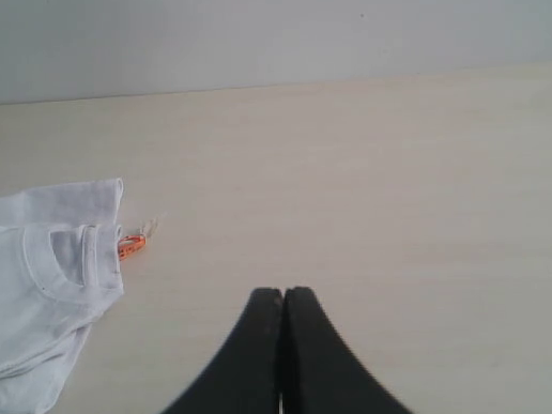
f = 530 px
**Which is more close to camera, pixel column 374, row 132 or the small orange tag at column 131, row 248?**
The small orange tag at column 131, row 248

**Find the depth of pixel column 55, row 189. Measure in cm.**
48.2 centimeters

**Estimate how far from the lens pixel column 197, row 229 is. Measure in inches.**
16.9 inches

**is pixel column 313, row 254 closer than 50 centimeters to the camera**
Yes

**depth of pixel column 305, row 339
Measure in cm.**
9.3 centimeters

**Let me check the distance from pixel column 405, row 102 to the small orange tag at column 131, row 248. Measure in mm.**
347 millimeters

